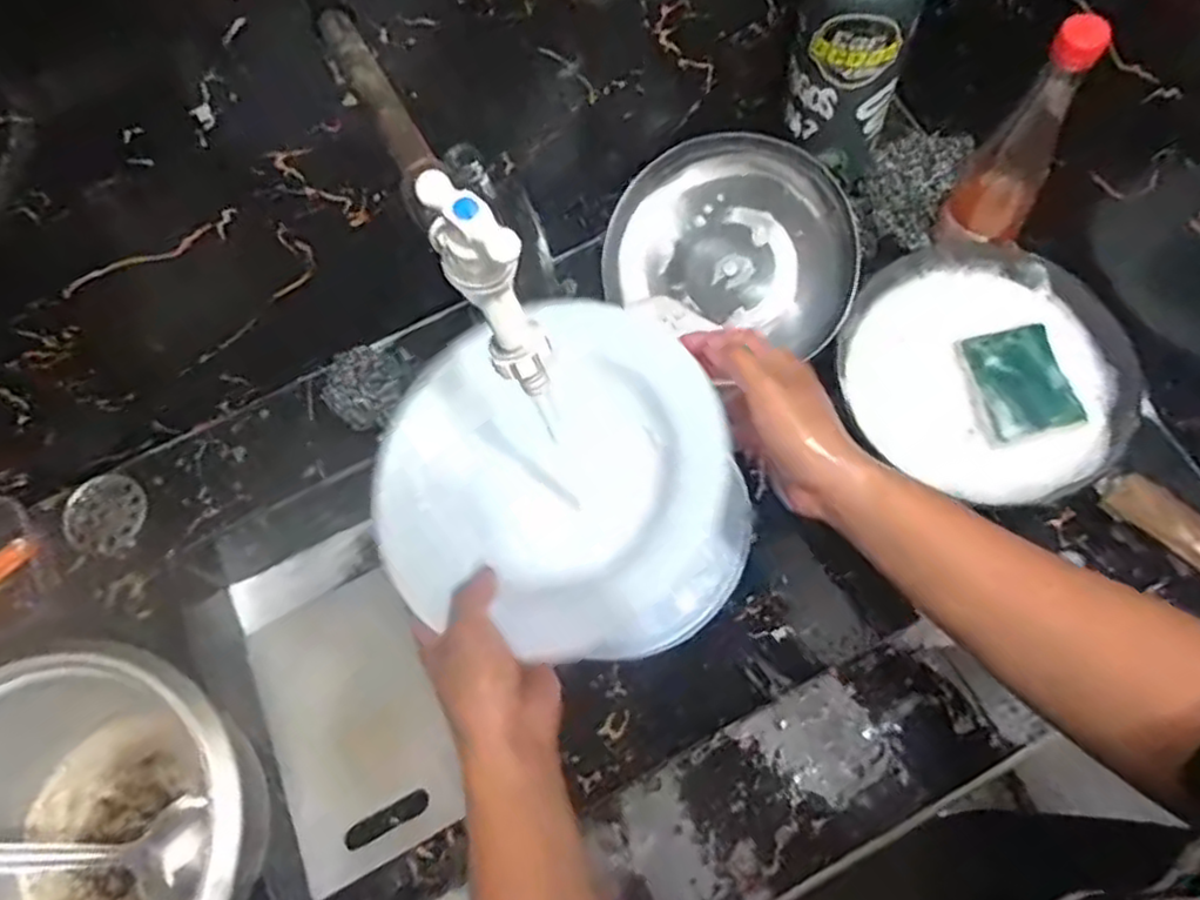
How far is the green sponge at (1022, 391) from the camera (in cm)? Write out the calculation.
Edges: (1005, 330), (1039, 433)
Actual span ≈ 9.0 cm
Span in pixels = √((1039 - 1005)² + (433 - 330)²) = 108 px
Focal length ≈ 780 px
Depth = focal length · actual span / span in pixels = 780 · 9.0 / 108 = 65.0 cm
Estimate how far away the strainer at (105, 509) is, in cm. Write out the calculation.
Edges: (61, 513), (148, 513)
Actual span ≈ 7.7 cm
Span in pixels = 148 - 61 = 87 px
Depth = focal length · actual span / span in pixels = 780 · 7.7 / 87 = 69.0 cm
